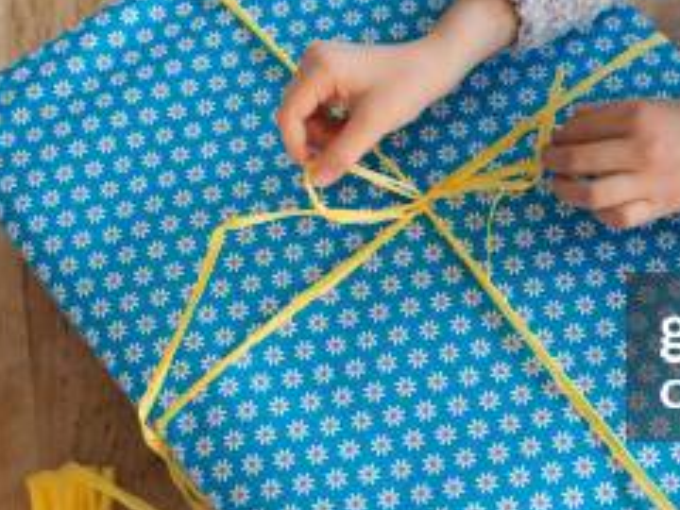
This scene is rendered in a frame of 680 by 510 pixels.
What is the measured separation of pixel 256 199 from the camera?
2.14 ft

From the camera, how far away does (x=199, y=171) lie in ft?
2.18

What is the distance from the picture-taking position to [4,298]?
0.80 m

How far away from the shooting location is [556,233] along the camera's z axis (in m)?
0.63

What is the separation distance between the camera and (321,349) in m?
0.62

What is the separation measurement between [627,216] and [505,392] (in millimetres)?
102

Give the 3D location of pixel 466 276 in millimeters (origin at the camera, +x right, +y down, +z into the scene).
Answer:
(61, 10, 623)

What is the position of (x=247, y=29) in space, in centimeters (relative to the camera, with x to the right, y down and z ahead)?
(-5, -12, 69)

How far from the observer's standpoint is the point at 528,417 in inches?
23.3

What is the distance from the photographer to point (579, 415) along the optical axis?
1.94 ft

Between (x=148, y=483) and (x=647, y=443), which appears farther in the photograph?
(x=148, y=483)

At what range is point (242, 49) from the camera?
69cm

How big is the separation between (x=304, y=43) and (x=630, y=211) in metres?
0.20

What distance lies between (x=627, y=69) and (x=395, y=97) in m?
0.13

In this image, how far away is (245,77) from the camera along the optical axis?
683mm

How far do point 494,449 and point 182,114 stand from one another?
24 centimetres

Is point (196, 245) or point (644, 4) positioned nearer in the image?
point (196, 245)

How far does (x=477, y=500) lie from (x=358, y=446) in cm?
6

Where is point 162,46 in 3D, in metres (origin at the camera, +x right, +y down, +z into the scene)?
(-0.09, -0.11, 0.69)

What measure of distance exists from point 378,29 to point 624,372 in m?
0.23
